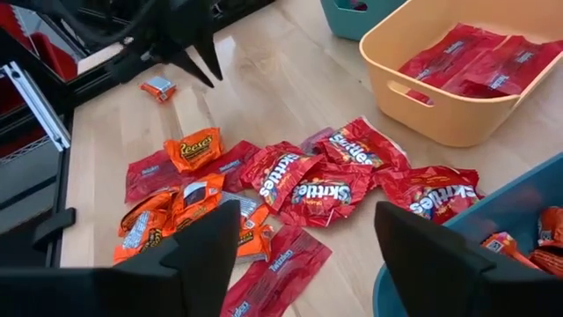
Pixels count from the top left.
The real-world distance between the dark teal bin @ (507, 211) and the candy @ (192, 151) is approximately 31.0 centimeters.
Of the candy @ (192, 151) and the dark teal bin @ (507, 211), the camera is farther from the candy.
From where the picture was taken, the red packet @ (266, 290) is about 24.3 centimeters away.
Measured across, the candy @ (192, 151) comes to 6.1 centimeters.
